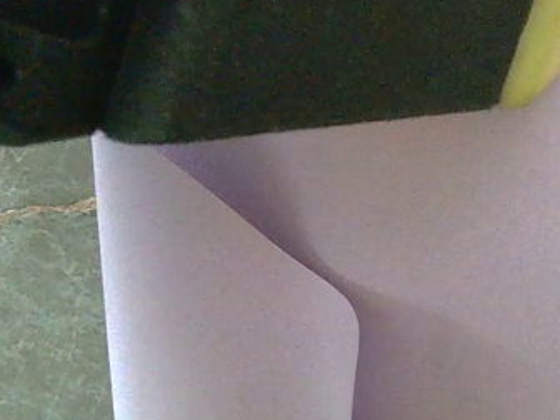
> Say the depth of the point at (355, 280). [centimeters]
10.2cm
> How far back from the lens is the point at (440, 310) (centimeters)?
9.4cm
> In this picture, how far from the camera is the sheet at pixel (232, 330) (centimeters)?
11.1cm
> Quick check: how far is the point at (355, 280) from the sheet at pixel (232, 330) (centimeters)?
2.4cm
